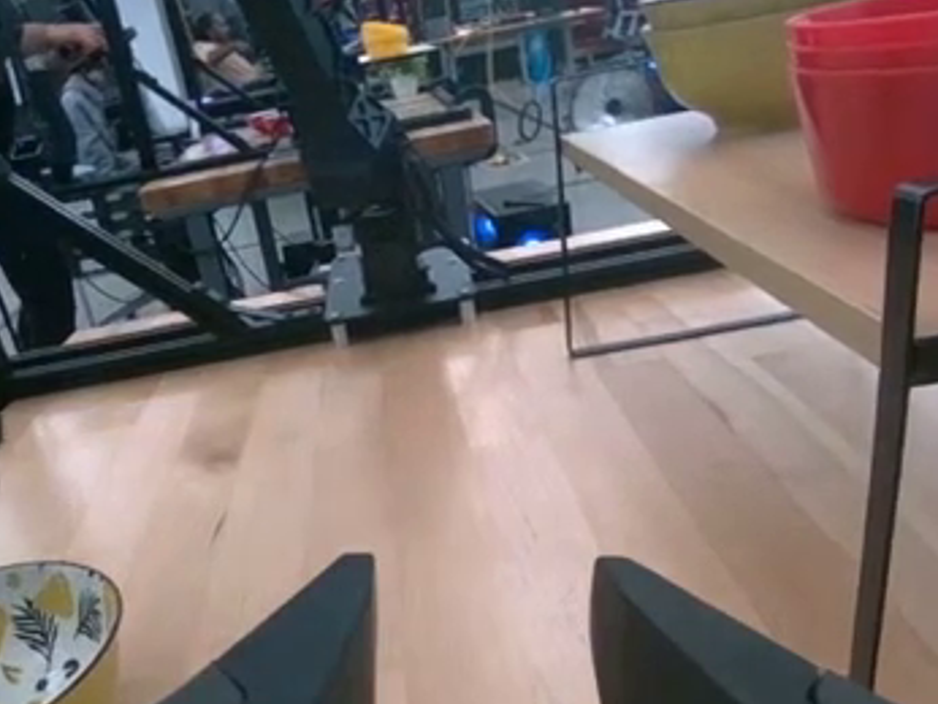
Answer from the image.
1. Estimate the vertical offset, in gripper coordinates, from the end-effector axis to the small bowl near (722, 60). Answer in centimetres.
up by 9.4cm
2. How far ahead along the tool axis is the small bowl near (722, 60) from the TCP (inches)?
14.9in
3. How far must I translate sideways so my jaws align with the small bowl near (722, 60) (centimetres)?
right by 14.5cm
